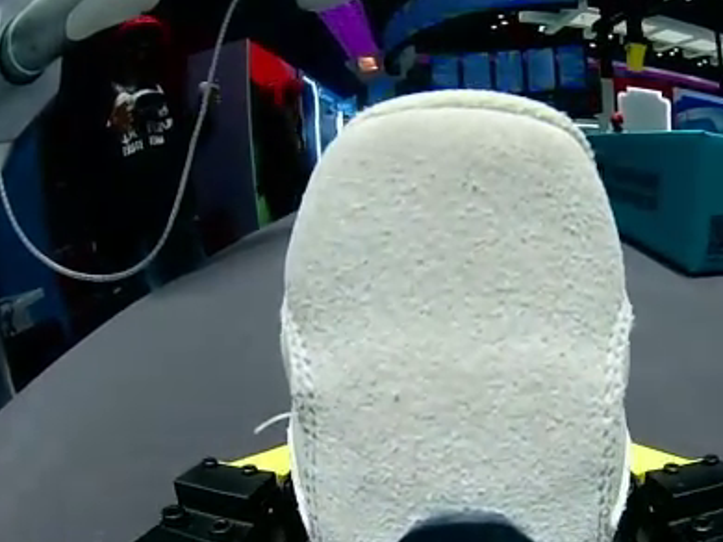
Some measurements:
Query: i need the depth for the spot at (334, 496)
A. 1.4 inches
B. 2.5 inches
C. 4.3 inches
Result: B
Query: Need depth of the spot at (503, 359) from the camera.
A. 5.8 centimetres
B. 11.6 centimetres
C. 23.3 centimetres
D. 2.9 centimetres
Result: A
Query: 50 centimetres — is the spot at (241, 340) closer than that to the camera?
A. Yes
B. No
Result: A
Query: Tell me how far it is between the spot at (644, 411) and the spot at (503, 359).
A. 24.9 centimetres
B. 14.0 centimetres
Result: B
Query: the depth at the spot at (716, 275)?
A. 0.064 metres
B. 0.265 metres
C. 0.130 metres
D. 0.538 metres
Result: B
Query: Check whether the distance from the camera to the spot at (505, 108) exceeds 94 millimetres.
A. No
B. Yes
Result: A
